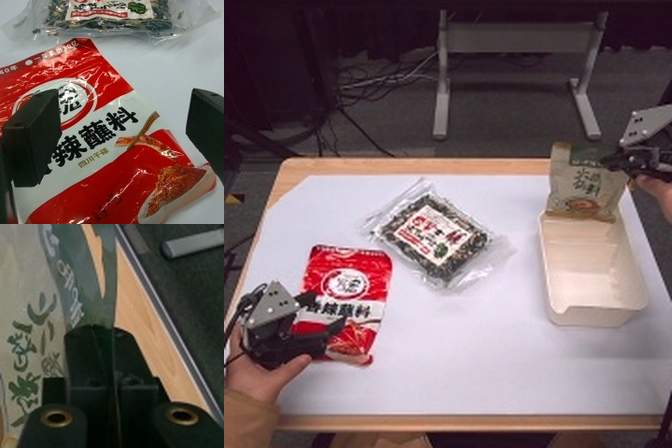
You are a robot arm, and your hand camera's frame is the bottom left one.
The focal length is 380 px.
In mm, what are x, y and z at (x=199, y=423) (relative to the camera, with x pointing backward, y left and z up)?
(-71, -16, -16)

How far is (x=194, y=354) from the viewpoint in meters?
1.394

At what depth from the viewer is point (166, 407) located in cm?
7.6

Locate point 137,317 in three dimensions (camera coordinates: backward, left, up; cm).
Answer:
(-41.8, -2.6, 2.0)

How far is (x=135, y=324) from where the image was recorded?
41.1 cm

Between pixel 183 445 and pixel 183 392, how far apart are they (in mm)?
360

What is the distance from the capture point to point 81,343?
0.322 ft

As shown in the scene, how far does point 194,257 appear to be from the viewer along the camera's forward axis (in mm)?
1569

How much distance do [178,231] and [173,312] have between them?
0.384m

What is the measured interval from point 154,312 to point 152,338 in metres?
0.034

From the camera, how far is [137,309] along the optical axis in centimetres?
42.2

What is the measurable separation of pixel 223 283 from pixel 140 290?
1260 millimetres

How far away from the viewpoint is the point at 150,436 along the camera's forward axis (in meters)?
0.073

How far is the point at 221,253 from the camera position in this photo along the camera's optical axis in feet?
5.470

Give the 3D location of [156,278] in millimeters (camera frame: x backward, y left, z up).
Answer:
(-1420, -158, 214)

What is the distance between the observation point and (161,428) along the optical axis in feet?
0.227
